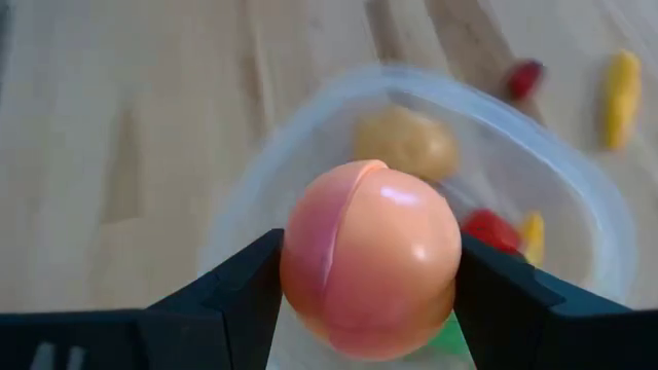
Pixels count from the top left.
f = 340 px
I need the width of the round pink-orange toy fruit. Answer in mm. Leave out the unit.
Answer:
48
